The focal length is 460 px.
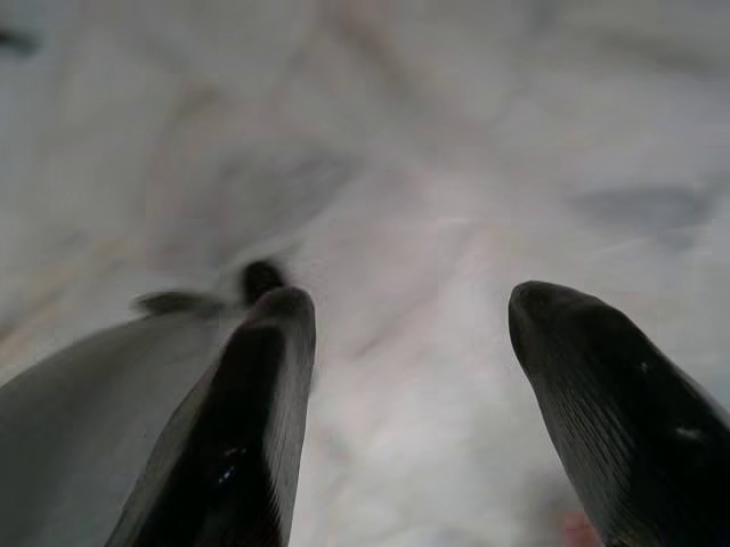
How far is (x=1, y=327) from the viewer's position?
0.664 meters

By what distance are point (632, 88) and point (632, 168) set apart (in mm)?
132

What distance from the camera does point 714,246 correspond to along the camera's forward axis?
76.1 cm

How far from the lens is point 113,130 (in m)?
0.701

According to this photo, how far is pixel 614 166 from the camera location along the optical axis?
0.755 m

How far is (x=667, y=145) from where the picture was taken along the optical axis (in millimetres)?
760

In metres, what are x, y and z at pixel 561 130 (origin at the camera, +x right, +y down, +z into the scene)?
(0.321, -0.228, 0.748)

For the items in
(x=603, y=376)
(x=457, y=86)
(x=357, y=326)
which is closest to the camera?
(x=603, y=376)

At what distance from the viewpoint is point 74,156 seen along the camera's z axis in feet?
2.289

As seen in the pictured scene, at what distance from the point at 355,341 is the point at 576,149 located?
0.477 metres

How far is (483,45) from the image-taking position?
2.410 ft

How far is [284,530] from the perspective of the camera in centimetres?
7.4

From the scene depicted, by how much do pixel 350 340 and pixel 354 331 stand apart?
0.046 ft

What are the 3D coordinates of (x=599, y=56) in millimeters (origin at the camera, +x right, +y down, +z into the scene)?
(385, -351, 752)

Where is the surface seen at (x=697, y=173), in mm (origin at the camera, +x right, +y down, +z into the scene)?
(553, -160, 762)

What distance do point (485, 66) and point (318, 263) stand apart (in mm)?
419

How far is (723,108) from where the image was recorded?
765 millimetres

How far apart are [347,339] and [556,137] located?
1.540 feet

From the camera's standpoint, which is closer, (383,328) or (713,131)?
(383,328)

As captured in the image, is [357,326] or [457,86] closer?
[357,326]

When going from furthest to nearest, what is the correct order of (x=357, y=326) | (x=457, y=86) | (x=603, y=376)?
(x=457, y=86), (x=357, y=326), (x=603, y=376)

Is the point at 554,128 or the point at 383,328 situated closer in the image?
the point at 383,328

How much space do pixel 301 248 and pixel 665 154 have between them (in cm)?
62.0
